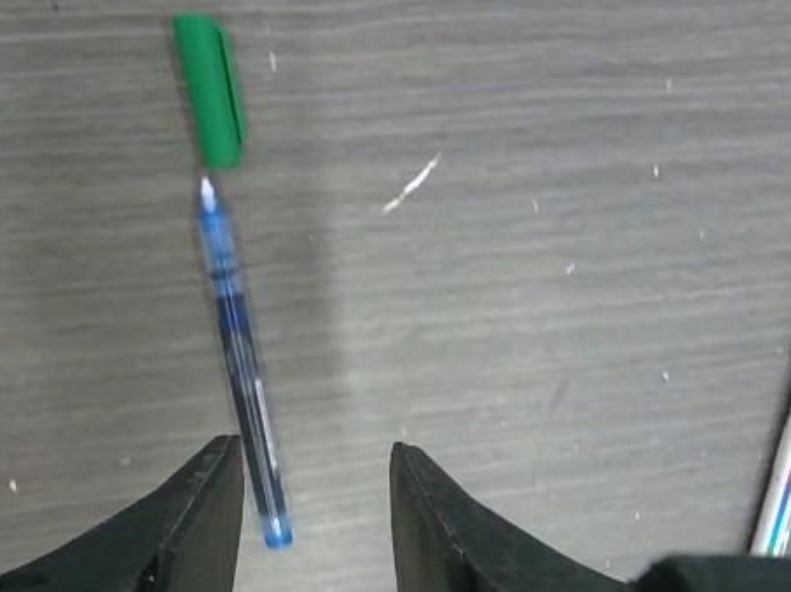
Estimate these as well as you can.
Input: Pulling the green cap at [201, 39] toward the side edge of the photo it's closest to: left or right?
Output: left
Input: Which way does the green cap at [201, 39] travel if it's shoved outward, away from the photo's middle, left or right?
Output: left
